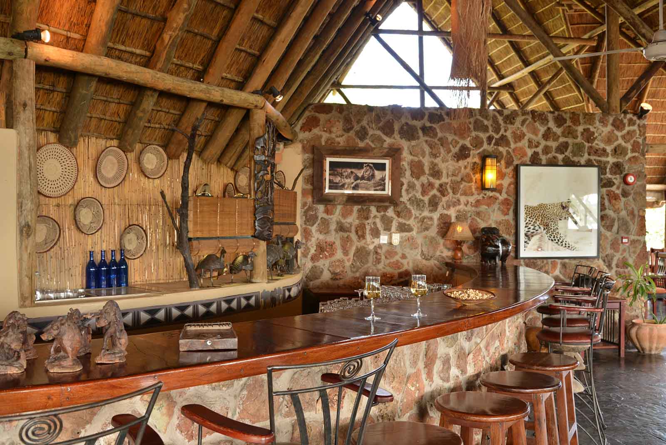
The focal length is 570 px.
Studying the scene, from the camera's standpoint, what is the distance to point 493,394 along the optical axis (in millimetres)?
2748

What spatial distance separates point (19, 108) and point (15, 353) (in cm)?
261

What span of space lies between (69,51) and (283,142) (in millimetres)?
3512

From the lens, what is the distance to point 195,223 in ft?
16.3

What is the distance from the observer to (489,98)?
41.6ft

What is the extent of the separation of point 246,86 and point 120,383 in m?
4.30

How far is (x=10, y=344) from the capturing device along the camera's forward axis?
5.70 feet

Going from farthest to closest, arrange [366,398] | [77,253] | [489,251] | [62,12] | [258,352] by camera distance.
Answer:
1. [489,251]
2. [77,253]
3. [62,12]
4. [366,398]
5. [258,352]

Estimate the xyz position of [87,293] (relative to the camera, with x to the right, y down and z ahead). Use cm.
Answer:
(-214, 62, 493)

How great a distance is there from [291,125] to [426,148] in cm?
187

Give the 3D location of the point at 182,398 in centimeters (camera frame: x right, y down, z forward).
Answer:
(-57, 66, 215)

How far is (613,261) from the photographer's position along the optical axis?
817 cm

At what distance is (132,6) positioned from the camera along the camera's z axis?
4348mm

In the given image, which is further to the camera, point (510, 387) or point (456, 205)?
point (456, 205)

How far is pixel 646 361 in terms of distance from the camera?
22.2 feet

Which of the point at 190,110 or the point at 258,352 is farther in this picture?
the point at 190,110

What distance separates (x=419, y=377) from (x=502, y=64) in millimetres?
9384

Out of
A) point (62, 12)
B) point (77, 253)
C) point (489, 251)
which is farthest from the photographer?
point (489, 251)

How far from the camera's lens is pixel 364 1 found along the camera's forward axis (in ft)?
22.6

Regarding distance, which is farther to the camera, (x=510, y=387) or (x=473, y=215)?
(x=473, y=215)

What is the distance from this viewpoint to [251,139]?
217 inches

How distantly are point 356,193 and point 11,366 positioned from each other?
19.8ft

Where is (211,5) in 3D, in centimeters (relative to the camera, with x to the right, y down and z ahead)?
(-104, -186, 486)
